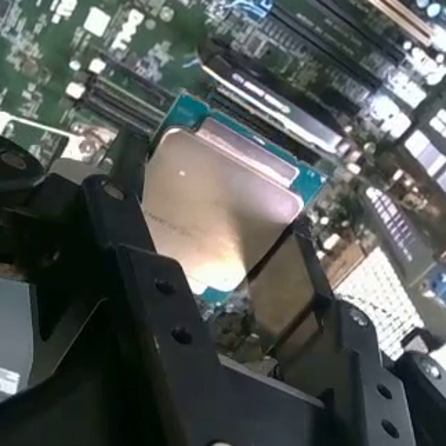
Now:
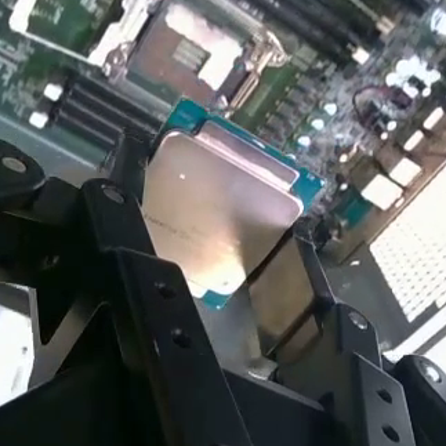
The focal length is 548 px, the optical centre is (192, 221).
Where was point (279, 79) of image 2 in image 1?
hidden
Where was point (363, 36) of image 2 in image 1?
hidden
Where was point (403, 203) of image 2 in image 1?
hidden
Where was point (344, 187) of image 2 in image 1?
hidden
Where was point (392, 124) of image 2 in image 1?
hidden
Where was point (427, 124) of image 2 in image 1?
[327, 245]
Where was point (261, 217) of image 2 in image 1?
moved
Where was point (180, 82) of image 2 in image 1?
hidden
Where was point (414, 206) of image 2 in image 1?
hidden
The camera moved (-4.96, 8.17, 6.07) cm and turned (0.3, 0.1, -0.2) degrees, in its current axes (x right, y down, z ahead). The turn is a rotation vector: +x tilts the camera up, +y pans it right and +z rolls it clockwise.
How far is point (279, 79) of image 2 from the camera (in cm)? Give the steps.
In image 1: hidden, so can't triangulate
Depth by eye ≈ 33.9 cm
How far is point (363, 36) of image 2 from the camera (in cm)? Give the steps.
In image 1: hidden, so can't triangulate
Depth by eye ≈ 31.8 cm
